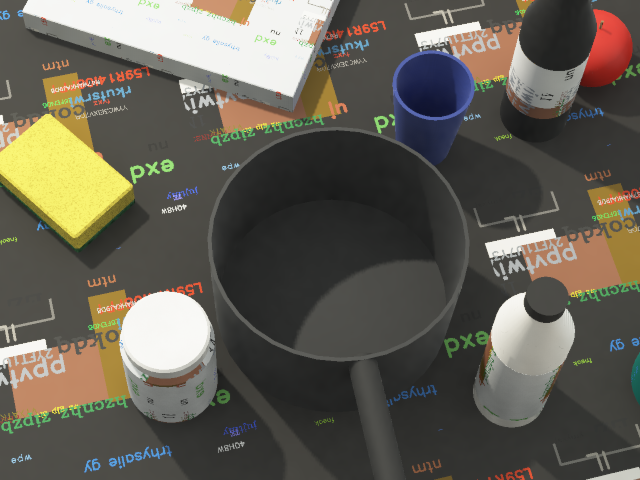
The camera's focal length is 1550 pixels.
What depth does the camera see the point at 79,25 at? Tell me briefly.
137 centimeters or so.
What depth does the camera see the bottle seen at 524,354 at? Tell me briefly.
112 centimeters or so.
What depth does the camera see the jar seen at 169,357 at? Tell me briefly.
115 centimeters or so.
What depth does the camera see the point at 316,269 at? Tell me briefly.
130 centimeters or so.
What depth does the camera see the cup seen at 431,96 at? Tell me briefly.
133 centimeters or so.
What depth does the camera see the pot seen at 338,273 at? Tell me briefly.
130 centimeters or so.
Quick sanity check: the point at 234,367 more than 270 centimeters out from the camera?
No
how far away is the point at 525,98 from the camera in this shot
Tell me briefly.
Maybe 131 centimeters.
